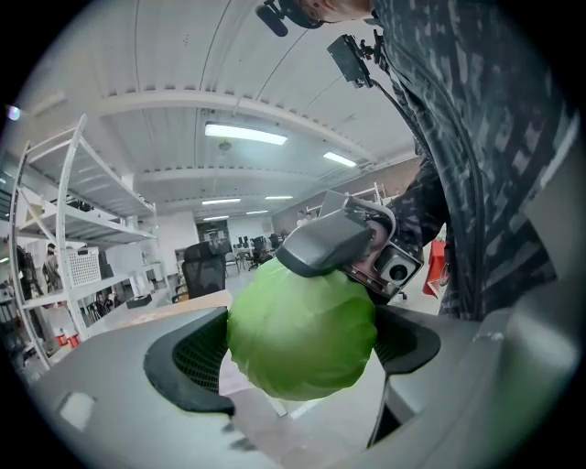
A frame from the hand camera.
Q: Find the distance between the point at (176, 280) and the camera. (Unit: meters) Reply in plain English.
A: Roughly 4.02 m from the viewpoint.
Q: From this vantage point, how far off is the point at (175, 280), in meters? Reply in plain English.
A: Maybe 4.01 m.
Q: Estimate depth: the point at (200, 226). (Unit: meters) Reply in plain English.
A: Estimated at 4.75 m.
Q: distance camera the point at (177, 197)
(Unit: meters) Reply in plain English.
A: I'd estimate 3.54 m.
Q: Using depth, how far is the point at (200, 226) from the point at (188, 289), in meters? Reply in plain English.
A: They're about 4.51 m apart.
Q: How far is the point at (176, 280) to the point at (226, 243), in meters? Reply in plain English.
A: roughly 2.42 m
